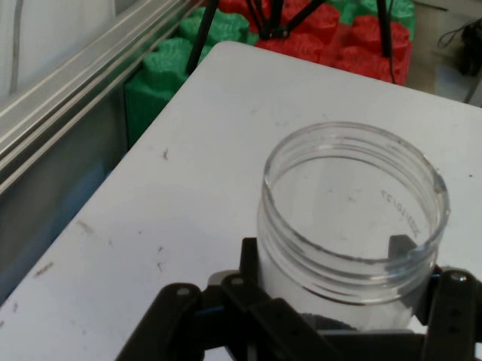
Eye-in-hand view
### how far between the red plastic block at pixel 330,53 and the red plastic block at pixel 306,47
5.6 centimetres

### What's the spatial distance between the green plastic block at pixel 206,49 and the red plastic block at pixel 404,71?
39.2 centimetres

